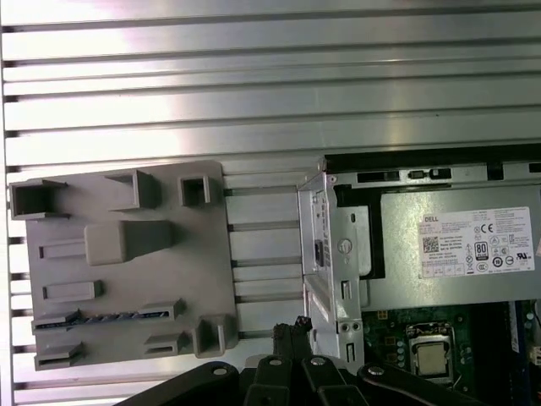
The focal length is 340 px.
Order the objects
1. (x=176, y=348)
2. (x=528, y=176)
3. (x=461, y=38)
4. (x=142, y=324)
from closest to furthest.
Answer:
(x=528, y=176) < (x=176, y=348) < (x=142, y=324) < (x=461, y=38)

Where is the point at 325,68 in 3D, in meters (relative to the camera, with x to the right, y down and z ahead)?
(0.063, -0.157, 0.379)

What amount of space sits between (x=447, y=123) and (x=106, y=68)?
39.2 cm

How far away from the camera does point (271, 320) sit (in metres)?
0.370

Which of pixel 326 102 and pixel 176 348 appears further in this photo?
pixel 326 102

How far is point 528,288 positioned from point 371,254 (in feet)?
0.369

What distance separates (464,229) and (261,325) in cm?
23.5

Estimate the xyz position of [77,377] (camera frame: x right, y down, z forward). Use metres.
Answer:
(-0.211, 0.187, 0.364)

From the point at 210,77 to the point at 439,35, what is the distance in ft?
0.882

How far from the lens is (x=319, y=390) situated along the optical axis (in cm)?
9.3

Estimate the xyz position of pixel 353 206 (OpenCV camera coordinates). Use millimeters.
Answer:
(52, 0, 206)

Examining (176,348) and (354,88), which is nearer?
(176,348)

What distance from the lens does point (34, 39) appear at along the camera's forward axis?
37.4cm

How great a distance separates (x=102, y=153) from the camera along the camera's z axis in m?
0.371

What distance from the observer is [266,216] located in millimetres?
374

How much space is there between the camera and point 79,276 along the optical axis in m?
0.361

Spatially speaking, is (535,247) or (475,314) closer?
(535,247)

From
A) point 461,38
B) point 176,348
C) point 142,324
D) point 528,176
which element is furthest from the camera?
point 461,38

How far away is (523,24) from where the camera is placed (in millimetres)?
384

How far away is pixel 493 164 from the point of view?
0.693 ft

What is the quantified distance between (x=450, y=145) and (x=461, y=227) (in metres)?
0.197

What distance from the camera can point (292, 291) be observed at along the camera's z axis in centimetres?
37.2
